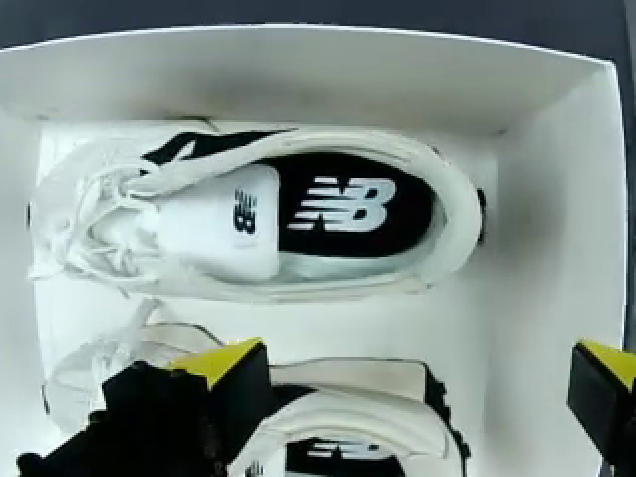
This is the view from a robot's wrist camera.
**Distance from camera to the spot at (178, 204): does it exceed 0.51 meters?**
no

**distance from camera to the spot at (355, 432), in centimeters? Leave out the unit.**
19.7

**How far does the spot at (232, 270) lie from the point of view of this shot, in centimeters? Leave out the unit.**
20.1

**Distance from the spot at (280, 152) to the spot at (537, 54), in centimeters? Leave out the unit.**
11.7

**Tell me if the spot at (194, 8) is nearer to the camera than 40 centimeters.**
yes

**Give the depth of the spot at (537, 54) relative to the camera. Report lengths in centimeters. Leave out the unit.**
12.4

